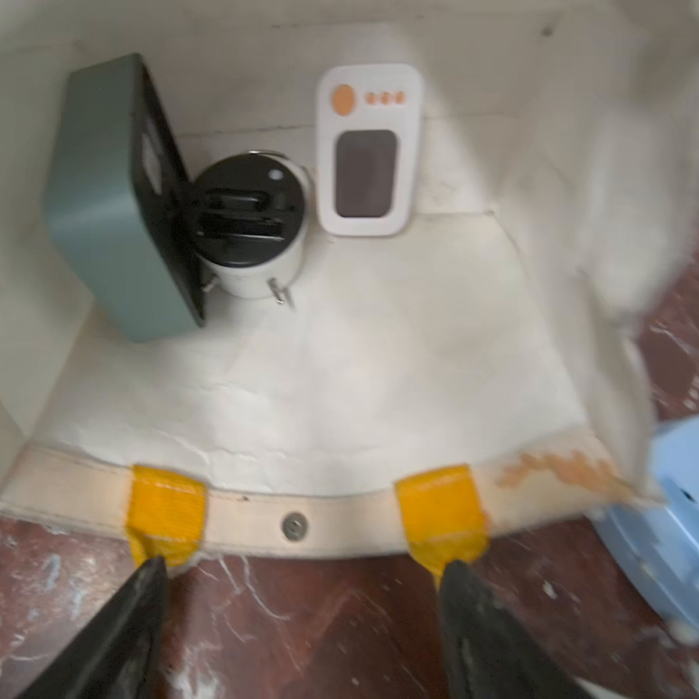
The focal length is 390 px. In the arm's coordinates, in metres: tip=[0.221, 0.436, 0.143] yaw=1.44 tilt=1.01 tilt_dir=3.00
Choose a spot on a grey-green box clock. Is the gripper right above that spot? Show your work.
Grey-green box clock: at (99, 207)
Going straight down, the gripper lands at: (299, 591)
Offset right in the picture ≈ -0.088 m
Offset up in the picture ≈ 0.130 m
Picture right, in the arm's axes = (cos(yaw), sin(yaw)) = (cos(1.44), sin(1.44)) = (0.130, 0.991)
Picture up, in the arm's axes = (-sin(yaw), cos(yaw)) = (-0.991, 0.130)
Move = offset right · picture right + offset up · picture up = -0.088 · (0.130, 0.991) + 0.130 · (-0.991, 0.130) = (-0.140, -0.070) m
Goal = tip + move = (0.221, 0.436) + (-0.140, -0.070) = (0.081, 0.366) m
Length of the move = √((-0.140)² + (-0.070)²) = 0.157 m
Lined up (within 0.02 m)? 0.157 ≥ 0.02, so no
